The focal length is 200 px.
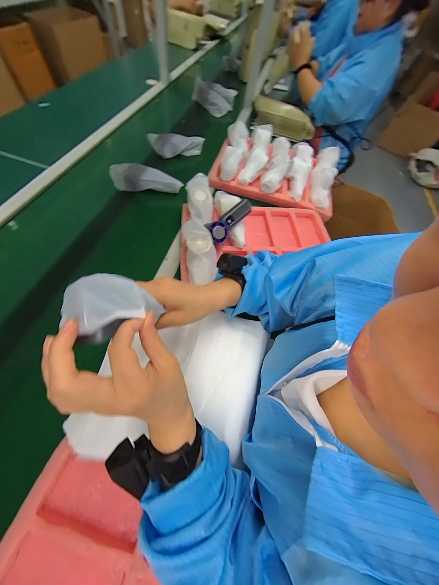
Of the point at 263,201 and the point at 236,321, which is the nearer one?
the point at 236,321

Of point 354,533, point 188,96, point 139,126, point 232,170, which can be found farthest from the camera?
point 188,96

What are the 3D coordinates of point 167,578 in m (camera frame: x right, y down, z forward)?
(-0.051, 0.279, 0.193)

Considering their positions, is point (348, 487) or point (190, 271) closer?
point (348, 487)

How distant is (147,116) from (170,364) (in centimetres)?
96.8

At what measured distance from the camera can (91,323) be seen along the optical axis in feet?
0.535

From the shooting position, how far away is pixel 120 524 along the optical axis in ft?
0.900

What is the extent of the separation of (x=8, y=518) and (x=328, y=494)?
519 millimetres

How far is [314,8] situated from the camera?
1.595m

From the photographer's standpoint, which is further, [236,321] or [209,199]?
[209,199]

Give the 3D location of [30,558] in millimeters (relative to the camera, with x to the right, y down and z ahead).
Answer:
(-230, 325, 242)

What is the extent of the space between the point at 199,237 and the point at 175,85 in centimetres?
96.8

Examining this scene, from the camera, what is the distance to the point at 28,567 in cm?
23.9

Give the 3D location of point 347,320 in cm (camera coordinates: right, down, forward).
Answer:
(13.1, 2.8, 20.2)

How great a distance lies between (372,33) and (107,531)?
1.593m

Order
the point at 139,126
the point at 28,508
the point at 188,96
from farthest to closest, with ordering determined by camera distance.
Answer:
the point at 188,96 > the point at 139,126 > the point at 28,508

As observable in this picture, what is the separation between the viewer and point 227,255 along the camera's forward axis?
0.345 m

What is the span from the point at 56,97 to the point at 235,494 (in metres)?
1.264

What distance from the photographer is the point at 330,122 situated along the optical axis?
963 mm

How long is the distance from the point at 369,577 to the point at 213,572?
0.516ft

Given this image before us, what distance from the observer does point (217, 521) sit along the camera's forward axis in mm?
211

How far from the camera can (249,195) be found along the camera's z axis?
65.5 cm

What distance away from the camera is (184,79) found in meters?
0.921
